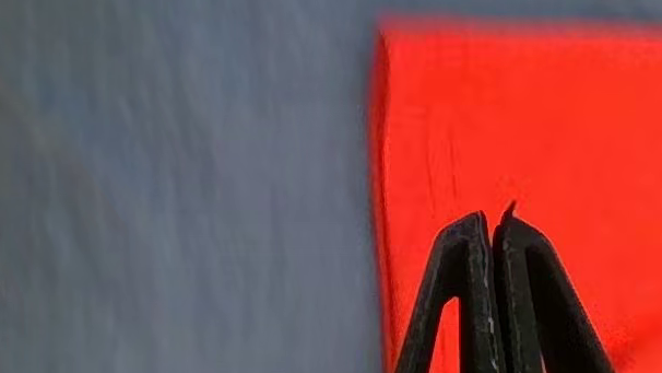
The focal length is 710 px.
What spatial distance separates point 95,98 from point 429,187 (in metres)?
0.090

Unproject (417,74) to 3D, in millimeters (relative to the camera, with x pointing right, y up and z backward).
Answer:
(24, 30, -194)

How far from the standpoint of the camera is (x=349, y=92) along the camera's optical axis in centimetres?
19.2

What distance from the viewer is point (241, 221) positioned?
194mm

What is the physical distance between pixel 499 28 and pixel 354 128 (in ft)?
0.161

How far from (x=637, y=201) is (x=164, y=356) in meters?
0.147

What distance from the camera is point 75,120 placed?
196mm

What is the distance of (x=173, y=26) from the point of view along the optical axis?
0.189 m

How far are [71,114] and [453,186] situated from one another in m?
0.103

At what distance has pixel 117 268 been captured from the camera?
0.651 ft

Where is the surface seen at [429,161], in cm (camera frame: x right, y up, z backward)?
(2.8, 0.7, -20.0)

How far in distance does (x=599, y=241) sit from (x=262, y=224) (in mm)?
101

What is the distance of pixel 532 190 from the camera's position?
20.7 cm

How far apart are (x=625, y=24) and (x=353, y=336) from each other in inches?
4.75

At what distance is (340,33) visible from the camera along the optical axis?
19.0cm

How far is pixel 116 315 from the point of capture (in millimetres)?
201

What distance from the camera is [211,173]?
19.3 centimetres

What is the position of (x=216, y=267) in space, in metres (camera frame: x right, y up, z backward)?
(-0.030, -0.022, -0.195)
